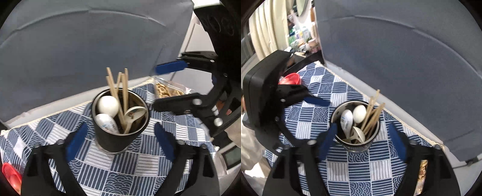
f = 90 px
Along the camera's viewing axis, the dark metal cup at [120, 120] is 0.18 m out.
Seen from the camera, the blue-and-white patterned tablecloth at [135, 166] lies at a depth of 0.22 m.
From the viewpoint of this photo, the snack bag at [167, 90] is 0.42 m away.
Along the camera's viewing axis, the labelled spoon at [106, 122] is 0.16 m out.
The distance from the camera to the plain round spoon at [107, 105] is 0.17 m.
